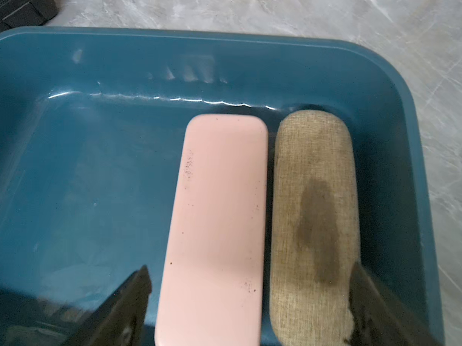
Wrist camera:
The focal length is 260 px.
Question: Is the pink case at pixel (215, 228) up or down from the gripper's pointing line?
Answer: down

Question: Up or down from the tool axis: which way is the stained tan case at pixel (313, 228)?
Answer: down

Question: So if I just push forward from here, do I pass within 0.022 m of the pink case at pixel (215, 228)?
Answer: no

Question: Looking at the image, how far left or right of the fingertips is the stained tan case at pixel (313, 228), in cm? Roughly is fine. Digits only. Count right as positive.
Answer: 5

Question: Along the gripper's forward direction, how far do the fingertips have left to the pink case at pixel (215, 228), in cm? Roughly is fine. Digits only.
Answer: 7

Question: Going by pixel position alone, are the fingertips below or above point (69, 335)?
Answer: above

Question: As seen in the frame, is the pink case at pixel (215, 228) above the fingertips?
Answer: yes

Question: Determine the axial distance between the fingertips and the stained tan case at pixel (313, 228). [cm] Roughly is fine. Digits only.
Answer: 7

